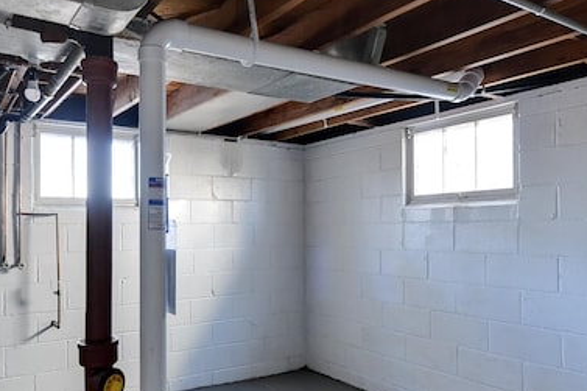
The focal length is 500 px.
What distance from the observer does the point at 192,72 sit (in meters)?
2.16

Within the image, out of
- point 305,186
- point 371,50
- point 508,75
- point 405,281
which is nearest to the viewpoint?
point 371,50

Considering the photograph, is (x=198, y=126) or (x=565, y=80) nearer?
(x=565, y=80)

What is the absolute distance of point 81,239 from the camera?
332 cm

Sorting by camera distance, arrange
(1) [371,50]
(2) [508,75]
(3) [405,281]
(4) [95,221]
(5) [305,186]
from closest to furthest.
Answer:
(4) [95,221] → (1) [371,50] → (2) [508,75] → (3) [405,281] → (5) [305,186]

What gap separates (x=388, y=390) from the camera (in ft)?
12.4

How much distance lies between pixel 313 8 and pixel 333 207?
230 cm

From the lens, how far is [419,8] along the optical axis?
2427mm

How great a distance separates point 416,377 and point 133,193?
97.4 inches

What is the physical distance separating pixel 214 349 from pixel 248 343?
335 mm

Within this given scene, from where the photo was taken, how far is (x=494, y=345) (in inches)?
125

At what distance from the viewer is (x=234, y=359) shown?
4.08 metres

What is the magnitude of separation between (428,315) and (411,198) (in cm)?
85

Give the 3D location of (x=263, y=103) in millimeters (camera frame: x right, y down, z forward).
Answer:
(-199, -571, 3181)

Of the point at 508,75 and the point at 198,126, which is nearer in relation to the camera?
the point at 508,75

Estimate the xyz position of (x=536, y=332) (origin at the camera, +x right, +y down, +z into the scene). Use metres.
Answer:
(1.38, 0.80, 2.99)

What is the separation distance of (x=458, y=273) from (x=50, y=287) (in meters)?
2.76

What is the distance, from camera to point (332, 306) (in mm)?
4313

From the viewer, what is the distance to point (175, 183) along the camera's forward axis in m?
3.86

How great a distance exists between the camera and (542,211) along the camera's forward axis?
3010 mm

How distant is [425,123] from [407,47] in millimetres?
1272

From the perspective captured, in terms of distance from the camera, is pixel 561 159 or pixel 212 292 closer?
pixel 561 159

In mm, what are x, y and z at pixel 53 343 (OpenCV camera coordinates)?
(-1654, 1020, 3179)
